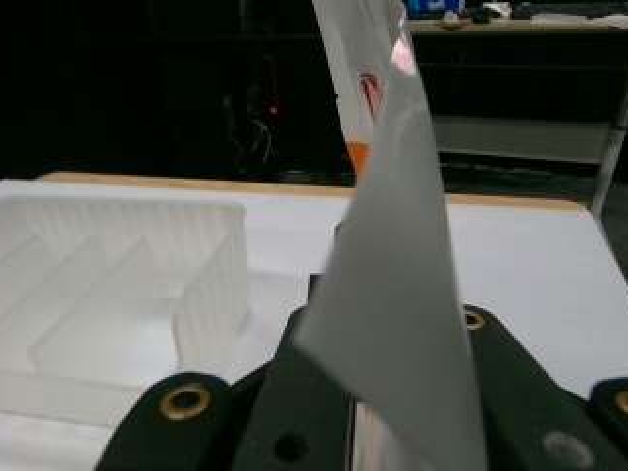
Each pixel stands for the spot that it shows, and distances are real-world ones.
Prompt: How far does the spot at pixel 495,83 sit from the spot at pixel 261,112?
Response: 106 centimeters.

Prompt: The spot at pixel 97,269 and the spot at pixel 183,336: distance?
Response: 16 centimeters.

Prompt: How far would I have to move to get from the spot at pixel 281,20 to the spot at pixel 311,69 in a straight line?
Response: 25 centimeters.

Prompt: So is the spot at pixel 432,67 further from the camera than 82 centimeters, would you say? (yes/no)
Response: Yes.

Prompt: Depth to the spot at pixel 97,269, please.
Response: 35 centimeters.

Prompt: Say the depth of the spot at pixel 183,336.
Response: 23 centimeters.

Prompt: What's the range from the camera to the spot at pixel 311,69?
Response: 173 centimeters.

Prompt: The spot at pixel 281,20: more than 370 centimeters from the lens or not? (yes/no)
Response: No.

